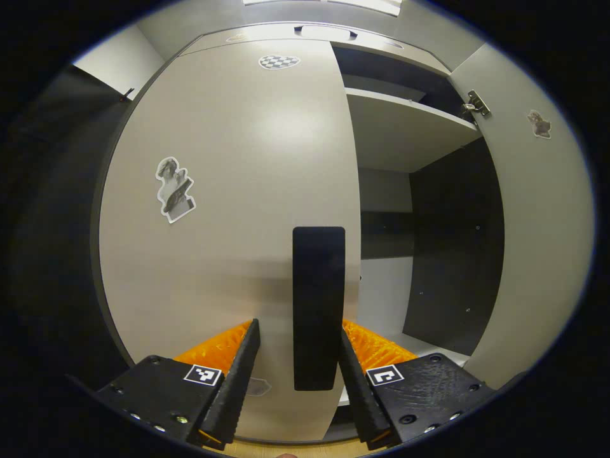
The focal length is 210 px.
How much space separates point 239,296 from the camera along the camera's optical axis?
0.445ft

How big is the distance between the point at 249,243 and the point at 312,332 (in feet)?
0.263

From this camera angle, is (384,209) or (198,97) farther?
(384,209)

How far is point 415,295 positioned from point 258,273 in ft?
1.378

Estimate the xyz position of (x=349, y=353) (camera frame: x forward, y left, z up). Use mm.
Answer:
(88, -24, -76)

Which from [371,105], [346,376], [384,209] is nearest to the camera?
[346,376]

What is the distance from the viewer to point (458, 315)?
0.252m

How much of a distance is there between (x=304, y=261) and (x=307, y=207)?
0.049 m

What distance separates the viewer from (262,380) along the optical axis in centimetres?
13.4

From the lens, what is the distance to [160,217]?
13.2 centimetres

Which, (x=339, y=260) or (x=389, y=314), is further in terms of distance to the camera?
(x=389, y=314)

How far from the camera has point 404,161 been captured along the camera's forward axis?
0.361m

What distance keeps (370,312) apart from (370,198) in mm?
306

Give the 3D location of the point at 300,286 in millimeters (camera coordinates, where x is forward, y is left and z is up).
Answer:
(113, 3, -38)

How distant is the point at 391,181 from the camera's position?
16.85 inches

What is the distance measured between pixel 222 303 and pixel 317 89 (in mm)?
230

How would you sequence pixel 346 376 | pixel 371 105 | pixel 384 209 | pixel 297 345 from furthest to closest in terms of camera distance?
pixel 384 209
pixel 371 105
pixel 297 345
pixel 346 376

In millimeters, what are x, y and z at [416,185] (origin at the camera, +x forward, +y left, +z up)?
(406, -255, 114)

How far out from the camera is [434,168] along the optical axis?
1.098 ft

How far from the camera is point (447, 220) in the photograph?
0.312 meters

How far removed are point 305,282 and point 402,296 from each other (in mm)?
438

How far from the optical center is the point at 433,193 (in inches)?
13.74

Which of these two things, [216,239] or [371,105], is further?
[371,105]
